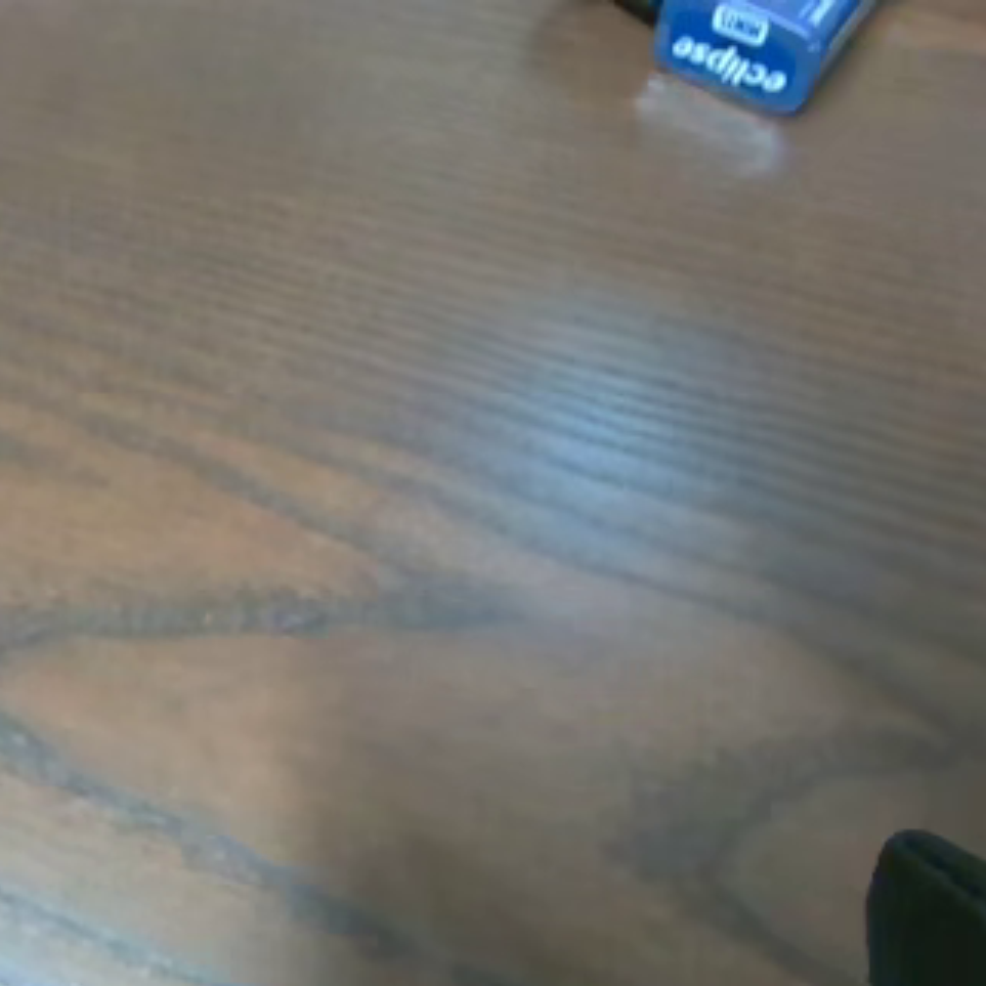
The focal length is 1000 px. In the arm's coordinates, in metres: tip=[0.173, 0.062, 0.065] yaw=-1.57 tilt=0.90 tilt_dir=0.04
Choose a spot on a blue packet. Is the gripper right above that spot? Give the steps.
Blue packet: at (751, 47)
Spot straight below the gripper: (391, 974)
Gap right in the image ≈ 0.086 m
Gap up in the image ≈ 0.199 m
Image right, in the arm's axes = (cos(yaw), sin(yaw)) = (cos(-1.57), sin(-1.57)) = (0.001, -1.000)
Image up, in the arm's axes = (-sin(yaw), cos(yaw)) = (1.000, 0.001)
Move = gap right · image right + gap up · image up = 0.086 · (0.001, -1.000) + 0.199 · (1.000, 0.001) = (0.199, -0.086) m
Goal = tip + move = (0.173, 0.062) + (0.199, -0.086) = (0.372, -0.024) m
Length of the move = √(0.199² + (-0.086)²) = 0.217 m
Lined up (within 0.02 m)? 0.217 ≥ 0.02, so no
